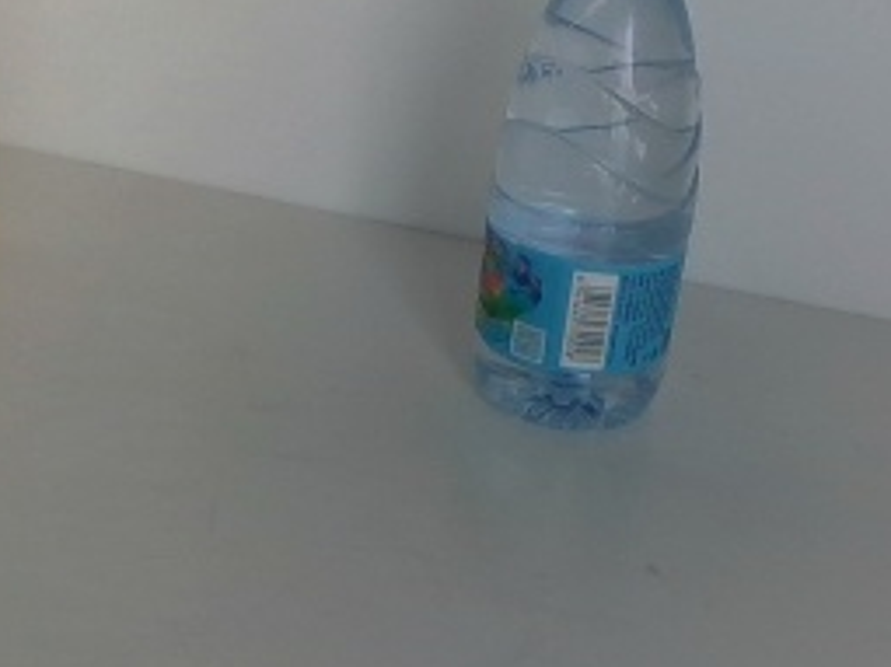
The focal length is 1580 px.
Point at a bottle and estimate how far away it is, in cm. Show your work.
Position in the image: (595, 183)
Edges: (502, 142), (696, 169)
Size in the image = √((696 - 502)² + (169 - 142)²) = 196 px
Physical size ≈ 6.1 cm
Depth = focal length × physical size / size in the image = 1580 × 6.1 / 196 = 49.2 cm
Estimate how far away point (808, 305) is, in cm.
65.2
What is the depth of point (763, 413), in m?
0.560
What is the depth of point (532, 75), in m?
0.489
